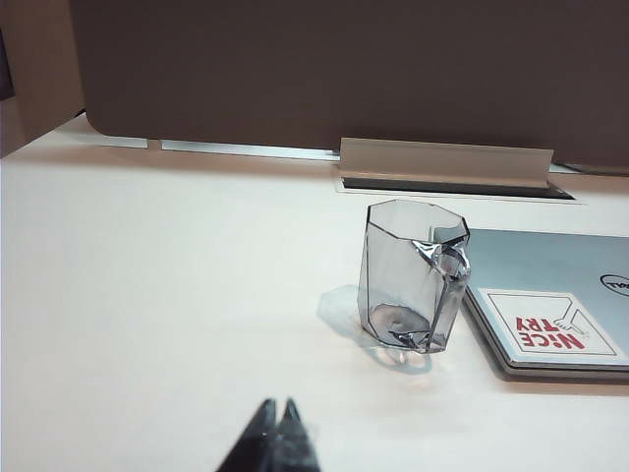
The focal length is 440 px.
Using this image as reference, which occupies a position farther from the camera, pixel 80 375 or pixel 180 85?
pixel 180 85

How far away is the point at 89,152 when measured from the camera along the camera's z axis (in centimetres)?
72.9

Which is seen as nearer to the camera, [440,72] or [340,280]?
[340,280]

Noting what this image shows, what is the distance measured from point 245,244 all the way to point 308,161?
12.59 inches

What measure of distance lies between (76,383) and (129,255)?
0.177 meters

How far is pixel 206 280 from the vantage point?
43.2 centimetres

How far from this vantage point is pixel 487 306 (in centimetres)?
39.2

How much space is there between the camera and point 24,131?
2349 mm

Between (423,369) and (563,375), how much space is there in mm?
105

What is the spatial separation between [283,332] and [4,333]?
215mm

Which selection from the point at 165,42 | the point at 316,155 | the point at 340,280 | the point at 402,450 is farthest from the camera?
the point at 316,155

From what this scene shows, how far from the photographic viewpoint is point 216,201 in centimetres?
60.2

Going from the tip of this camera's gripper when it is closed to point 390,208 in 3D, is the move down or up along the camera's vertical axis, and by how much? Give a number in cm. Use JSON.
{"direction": "up", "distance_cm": 6.1}

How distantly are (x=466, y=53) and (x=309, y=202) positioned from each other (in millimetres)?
355

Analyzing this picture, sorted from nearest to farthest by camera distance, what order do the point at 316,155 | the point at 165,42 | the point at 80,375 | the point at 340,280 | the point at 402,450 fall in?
the point at 402,450 < the point at 80,375 < the point at 340,280 < the point at 165,42 < the point at 316,155

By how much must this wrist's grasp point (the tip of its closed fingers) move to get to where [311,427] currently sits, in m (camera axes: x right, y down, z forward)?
(0.002, 0.086, 0.196)

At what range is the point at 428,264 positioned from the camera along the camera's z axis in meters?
0.303

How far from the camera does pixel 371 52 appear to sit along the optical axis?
27.64 inches

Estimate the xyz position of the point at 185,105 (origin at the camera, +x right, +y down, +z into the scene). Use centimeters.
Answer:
(-22.5, -21.5, 73.3)

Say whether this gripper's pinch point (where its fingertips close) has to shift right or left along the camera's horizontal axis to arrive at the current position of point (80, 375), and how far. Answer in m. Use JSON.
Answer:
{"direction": "left", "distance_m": 0.162}

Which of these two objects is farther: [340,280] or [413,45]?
[413,45]

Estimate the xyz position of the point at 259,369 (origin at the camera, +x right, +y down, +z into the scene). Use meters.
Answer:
(-0.047, 0.099, 0.334)

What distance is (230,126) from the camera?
754mm

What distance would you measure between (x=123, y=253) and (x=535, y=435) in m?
0.403

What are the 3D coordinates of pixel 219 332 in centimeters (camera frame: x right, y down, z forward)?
(-8.5, 7.8, 36.6)

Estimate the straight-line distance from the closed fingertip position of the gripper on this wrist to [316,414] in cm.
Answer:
22.1

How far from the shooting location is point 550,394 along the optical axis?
333 mm
